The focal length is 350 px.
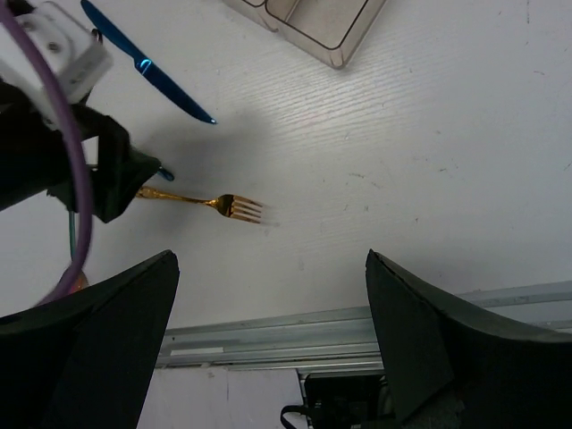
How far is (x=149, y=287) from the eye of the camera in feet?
0.388

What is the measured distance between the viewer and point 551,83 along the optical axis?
0.315m

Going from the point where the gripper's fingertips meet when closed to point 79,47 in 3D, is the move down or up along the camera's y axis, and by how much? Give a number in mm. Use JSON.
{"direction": "up", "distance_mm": 113}

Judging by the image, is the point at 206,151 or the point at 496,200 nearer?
the point at 496,200

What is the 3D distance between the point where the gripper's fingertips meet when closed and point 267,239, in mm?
249

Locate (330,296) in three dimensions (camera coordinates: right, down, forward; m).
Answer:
(0.049, 0.085, 0.391)

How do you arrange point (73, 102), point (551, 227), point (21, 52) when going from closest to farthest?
point (21, 52) < point (73, 102) < point (551, 227)

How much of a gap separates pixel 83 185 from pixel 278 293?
234mm

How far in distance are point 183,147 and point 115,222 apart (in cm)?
13.5

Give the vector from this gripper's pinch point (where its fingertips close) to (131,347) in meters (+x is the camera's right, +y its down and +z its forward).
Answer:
(-0.040, 0.022, -0.044)

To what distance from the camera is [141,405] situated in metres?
0.114

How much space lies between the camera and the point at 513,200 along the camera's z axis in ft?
1.100

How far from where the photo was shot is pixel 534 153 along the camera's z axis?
0.325m

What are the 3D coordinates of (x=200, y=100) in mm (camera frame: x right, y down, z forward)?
(-97, -135, 393)

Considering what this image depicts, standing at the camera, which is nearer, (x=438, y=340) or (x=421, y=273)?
(x=438, y=340)

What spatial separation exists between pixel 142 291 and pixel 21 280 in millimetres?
505

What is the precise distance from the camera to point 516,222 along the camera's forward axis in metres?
0.337

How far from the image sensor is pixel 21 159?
22.7 centimetres

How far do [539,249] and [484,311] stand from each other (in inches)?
12.51

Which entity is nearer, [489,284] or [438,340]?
[438,340]

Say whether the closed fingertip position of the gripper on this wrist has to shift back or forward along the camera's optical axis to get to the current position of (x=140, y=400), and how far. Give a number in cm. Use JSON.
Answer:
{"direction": "back", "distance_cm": 3.7}

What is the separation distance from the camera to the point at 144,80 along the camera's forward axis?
1.330 feet

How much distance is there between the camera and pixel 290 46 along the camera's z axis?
363 millimetres

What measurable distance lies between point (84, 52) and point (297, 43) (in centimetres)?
21.4

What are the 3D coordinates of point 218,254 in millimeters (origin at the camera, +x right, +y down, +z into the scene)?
(-80, 41, 415)

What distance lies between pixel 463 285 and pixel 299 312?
0.176m

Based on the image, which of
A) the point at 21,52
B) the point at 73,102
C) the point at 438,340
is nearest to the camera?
the point at 438,340
